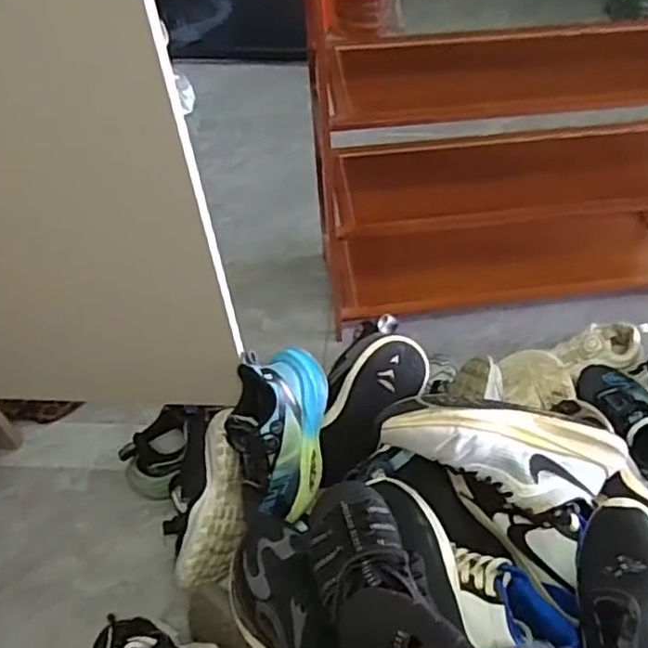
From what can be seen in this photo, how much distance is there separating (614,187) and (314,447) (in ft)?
2.349

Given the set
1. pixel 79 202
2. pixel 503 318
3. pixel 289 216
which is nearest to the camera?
pixel 79 202

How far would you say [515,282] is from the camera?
46.92 inches

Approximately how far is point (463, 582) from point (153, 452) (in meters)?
0.465

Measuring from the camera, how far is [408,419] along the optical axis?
658 millimetres

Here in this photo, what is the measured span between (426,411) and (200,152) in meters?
1.045

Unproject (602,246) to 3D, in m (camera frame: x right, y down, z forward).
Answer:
(0.510, -0.139, 1.155)

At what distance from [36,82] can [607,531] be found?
2.501 feet

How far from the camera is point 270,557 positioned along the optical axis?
0.735 metres

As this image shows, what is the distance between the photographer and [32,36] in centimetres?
73.4

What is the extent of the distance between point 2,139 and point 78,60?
0.392 ft

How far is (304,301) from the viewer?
1188 millimetres

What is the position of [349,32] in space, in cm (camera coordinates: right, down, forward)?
(7.7, -77.2, 178.1)

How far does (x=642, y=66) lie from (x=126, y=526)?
1.031 metres

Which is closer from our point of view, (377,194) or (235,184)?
(377,194)

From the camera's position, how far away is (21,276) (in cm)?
81.4

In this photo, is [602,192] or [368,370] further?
[602,192]

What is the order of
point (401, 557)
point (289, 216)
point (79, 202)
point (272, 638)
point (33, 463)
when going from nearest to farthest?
1. point (401, 557)
2. point (272, 638)
3. point (79, 202)
4. point (33, 463)
5. point (289, 216)

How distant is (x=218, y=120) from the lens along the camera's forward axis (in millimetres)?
1581

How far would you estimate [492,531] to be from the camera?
2.389 feet

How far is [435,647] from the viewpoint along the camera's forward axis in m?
0.419

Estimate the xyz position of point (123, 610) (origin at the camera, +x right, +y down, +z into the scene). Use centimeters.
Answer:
(-25.7, 37.3, 84.5)
